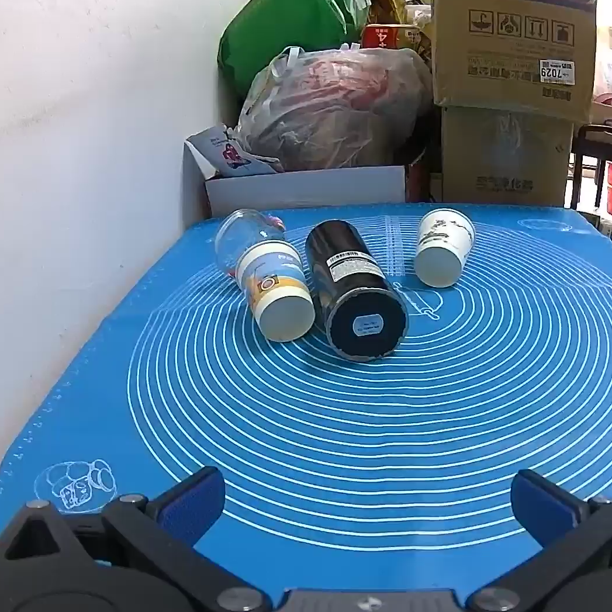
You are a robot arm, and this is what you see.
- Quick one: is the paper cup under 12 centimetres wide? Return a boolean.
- True
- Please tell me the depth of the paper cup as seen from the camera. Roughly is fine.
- 44 centimetres
